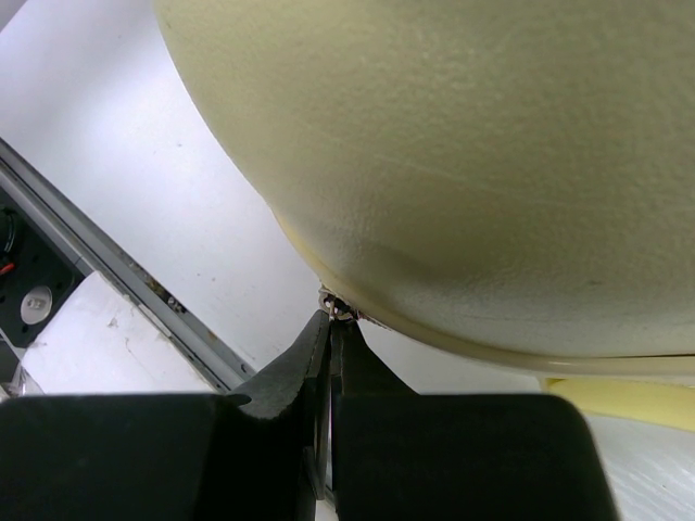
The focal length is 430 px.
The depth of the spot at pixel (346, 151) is 85 millimetres.
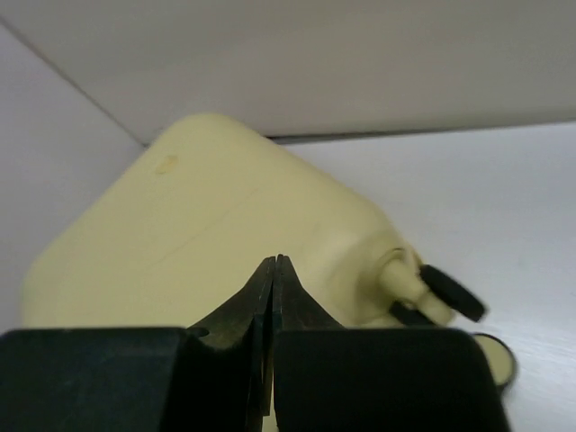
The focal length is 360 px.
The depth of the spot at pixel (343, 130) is 639 millimetres.
